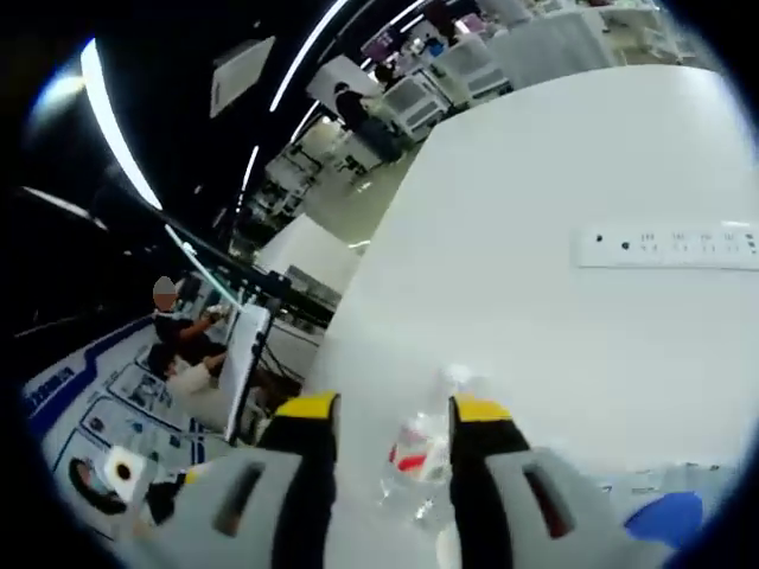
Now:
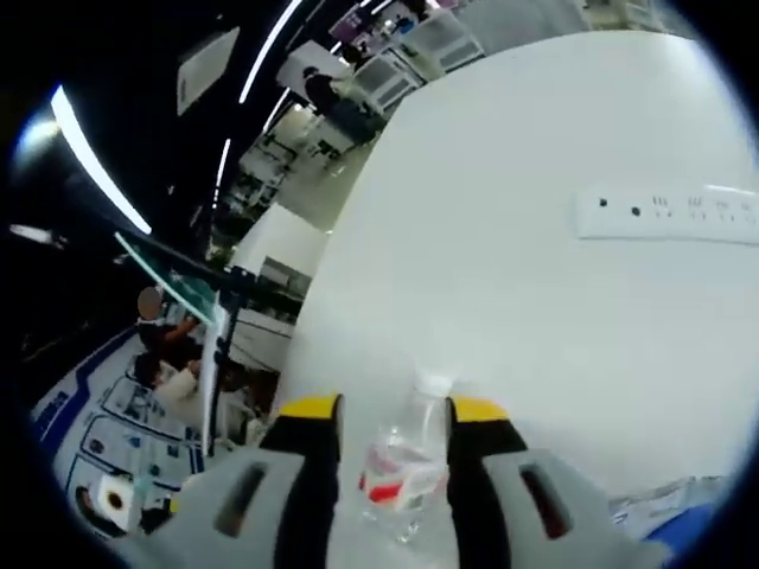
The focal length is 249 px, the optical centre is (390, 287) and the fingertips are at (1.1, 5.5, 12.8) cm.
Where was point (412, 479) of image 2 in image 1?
[435, 451]
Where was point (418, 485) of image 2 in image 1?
[439, 457]
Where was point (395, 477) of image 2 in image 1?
[421, 448]
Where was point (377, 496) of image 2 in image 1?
[405, 465]
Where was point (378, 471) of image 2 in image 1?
[408, 444]
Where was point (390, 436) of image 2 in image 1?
[418, 418]
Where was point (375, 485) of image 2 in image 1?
[403, 457]
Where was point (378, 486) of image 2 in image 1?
[406, 458]
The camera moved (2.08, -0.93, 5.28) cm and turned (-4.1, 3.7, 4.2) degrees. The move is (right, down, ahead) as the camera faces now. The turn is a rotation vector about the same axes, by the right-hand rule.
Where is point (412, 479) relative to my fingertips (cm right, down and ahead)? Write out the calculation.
Same point in image 1: (435, 451)
Lens distortion: too large to triangulate
Estimated depth ≈ 13.3 cm
Right of the camera ≈ 1.5 cm
Down from the camera ≈ 13.2 cm
Offset = (right, down, depth) − fingertips = (1.5, 13.2, 13.3) − (1.1, 5.5, 12.8) = (0.4, 7.7, 0.5) cm
If I closed now, would that point be between the fingertips? no
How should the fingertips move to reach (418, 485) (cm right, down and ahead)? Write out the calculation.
Same point in image 1: (439, 457)
Lens distortion: too large to triangulate
Estimated depth ≈ 13.3 cm
Right of the camera ≈ 1.9 cm
Down from the camera ≈ 13.9 cm
Offset = (right, down, depth) − fingertips = (1.9, 13.9, 13.3) − (1.1, 5.5, 12.8) = (0.8, 8.4, 0.5) cm
If I closed now, would that point be between the fingertips? no
